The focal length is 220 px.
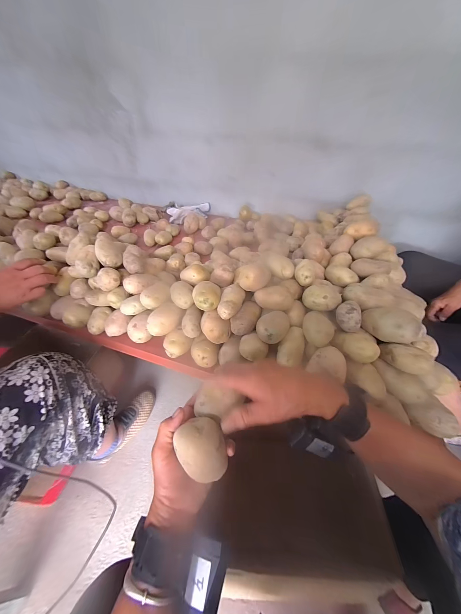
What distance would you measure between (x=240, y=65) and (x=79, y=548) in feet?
4.766

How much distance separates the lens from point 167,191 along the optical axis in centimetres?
102.5

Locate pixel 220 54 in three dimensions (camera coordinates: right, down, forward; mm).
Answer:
(-30, -793, 680)

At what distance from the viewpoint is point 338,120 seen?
2.551 ft

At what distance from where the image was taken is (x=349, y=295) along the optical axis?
1.460 ft

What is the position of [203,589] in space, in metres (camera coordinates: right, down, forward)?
(-0.024, 0.255, 0.196)

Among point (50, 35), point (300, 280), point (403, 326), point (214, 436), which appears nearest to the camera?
point (214, 436)

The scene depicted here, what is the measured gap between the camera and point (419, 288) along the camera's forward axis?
2.343ft

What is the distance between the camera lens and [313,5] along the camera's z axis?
596 mm

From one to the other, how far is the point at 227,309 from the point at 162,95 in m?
0.905

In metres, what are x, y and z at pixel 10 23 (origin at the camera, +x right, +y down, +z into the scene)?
(-0.806, -1.040, 0.795)

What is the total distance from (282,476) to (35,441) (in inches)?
20.84

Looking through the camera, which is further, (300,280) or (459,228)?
(459,228)

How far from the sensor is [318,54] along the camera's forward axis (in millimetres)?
660

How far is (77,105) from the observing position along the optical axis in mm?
884

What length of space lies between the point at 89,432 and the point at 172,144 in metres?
1.039

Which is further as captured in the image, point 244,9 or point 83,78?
point 83,78

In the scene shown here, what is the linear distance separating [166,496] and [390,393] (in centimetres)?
37.0

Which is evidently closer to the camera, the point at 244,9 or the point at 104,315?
the point at 104,315

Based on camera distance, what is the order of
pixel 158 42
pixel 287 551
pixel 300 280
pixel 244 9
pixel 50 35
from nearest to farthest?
1. pixel 300 280
2. pixel 287 551
3. pixel 244 9
4. pixel 158 42
5. pixel 50 35

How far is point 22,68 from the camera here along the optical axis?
86.6 centimetres

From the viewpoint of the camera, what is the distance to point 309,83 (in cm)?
71.4

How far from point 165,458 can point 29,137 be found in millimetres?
1523
